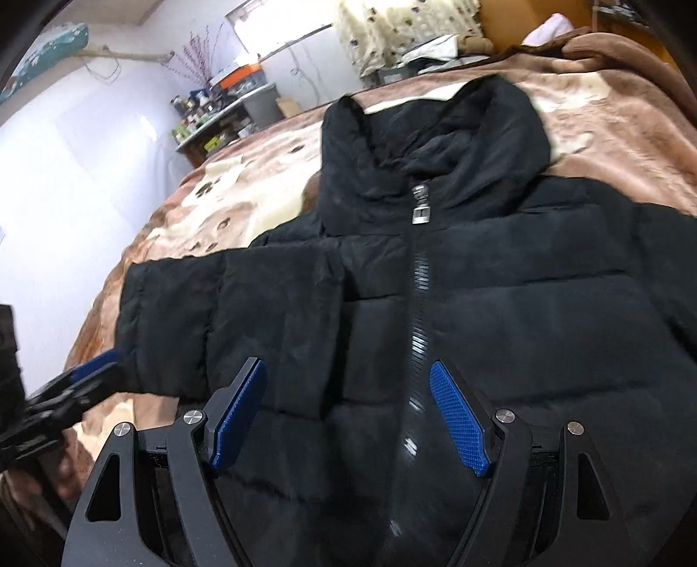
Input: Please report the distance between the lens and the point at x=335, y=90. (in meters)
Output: Around 1.475m.
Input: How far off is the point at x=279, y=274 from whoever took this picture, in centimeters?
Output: About 20.2cm.
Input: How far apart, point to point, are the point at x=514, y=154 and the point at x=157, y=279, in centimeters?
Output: ~36.0cm
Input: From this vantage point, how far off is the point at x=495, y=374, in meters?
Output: I'd say 0.134m.
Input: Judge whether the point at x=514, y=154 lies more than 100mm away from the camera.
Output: yes
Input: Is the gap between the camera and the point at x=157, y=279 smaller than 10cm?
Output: no
